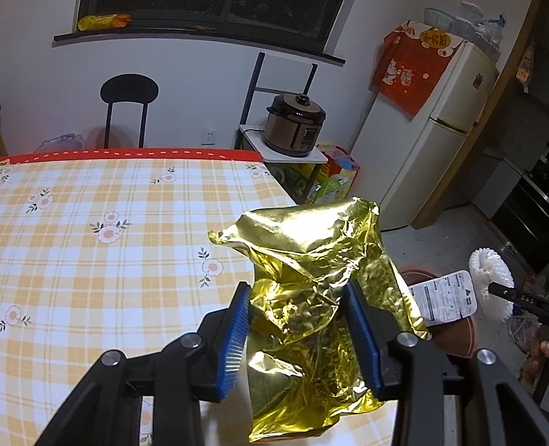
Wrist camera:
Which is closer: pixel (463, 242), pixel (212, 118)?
Pixel (212, 118) is closest.
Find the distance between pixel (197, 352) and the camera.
Pixel (197, 352) sits about 2.8 inches away.
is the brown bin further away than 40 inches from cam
No.
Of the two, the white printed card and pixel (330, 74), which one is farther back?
Pixel (330, 74) is deeper.
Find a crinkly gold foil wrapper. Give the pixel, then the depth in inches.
(316, 292), 4.3 inches
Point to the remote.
I can't find the remote in this picture.
